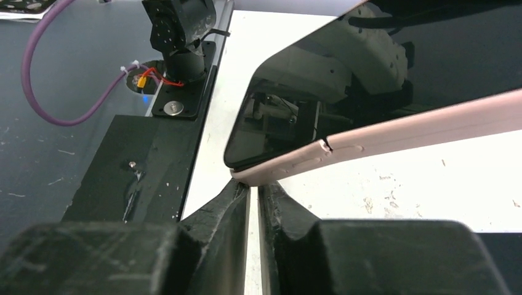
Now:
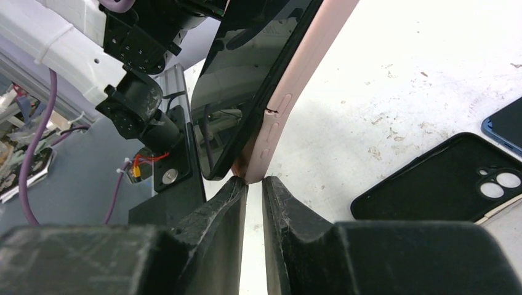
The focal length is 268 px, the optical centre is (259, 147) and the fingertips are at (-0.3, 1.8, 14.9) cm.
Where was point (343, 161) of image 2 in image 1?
[338, 195]
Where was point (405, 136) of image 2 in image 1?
[400, 206]
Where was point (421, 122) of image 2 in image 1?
[420, 203]
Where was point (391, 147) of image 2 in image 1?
[383, 208]
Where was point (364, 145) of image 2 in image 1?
[363, 192]
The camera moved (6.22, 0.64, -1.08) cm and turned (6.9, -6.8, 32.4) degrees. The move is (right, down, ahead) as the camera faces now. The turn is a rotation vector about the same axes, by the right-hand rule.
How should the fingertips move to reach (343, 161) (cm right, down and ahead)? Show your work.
Match in image 1: (338, 195)
Lens distortion: small
Corrected for the turn = (338, 195) rotated by (-6.9, 6.8, -32.4) degrees = (398, 168)
Shift in x = 398 - 343 = 55 px
Pixels from centre = 398 - 259 = 139 px
Depth = (focal length * move right - pixels from centre * move ahead) / shift = (268 * 6.22 - 139 * (-1.08)) / 55 = (1666.96 - (-150.12)) / 55 = 1817.08 / 55 = 33.0 cm
Right of the camera = (x - centre x) * depth / focal length = (343 - 259) * 33.0 / 268 = 10.3 cm
Down from the camera = (y - centre y) * depth / focal length = (161 - 147) * 33.0 / 268 = 1.7 cm
Offset = (right, down, depth) - fingertips = (10.3, 1.7, 33.0) - (-0.3, 1.8, 14.9) = (10.6, -0.1, 18.1) cm
Between the fingers? no
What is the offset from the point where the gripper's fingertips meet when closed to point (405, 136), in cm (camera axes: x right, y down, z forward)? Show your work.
Match in image 1: (400, 206)
Lens distortion: small
Corrected for the turn = (400, 206) rotated by (-6.9, 6.8, -32.4) degrees = (465, 141)
Shift in x = 465 - 405 = 60 px
Pixels from centre = 465 - 259 = 206 px
Depth = (focal length * move right - pixels from centre * move ahead) / shift = (268 * 6.22 - 206 * (-1.08)) / 60 = (1666.96 - (-222.48)) / 60 = 1889.44 / 60 = 31.5 cm
Right of the camera ~ 17.4 cm
Down from the camera ~ -1.3 cm
Offset = (right, down, depth) - fingertips = (17.4, -1.3, 31.5) - (-0.3, 1.8, 14.9) = (17.7, -3.1, 16.6) cm
Between the fingers? no
